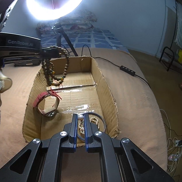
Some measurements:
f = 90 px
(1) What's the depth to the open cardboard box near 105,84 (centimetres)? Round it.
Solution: 20 cm
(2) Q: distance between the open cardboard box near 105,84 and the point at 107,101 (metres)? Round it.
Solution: 0.04 m
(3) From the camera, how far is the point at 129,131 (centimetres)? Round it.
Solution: 18 cm
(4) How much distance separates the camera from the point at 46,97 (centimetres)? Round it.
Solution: 23 cm
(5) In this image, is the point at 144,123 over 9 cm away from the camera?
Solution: yep
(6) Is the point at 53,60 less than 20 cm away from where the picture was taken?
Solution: nope
